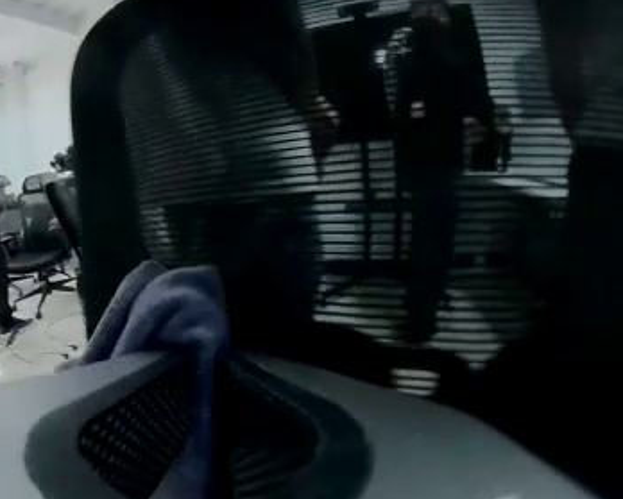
line length the surface at column 92, row 149 to the cloth at column 192, row 313 = 7.7 in.
shallower of the cloth at column 192, row 313 and the surface at column 45, row 396 = The surface at column 45, row 396.
the surface at column 194, row 421 → the surface at column 81, row 160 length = 9.2 in.
which nearer the surface at column 194, row 421 vs the surface at column 81, row 160 = The surface at column 194, row 421.
viewer distance to the surface at column 95, row 31 = 5.8 in.
measured distance the surface at column 138, row 347 to the surface at column 45, row 396 = 1.8 in.
viewer distance to the surface at column 138, row 347 = 3.5 in.
less depth (the surface at column 158, row 392 vs the surface at column 92, row 149) = The surface at column 158, row 392.
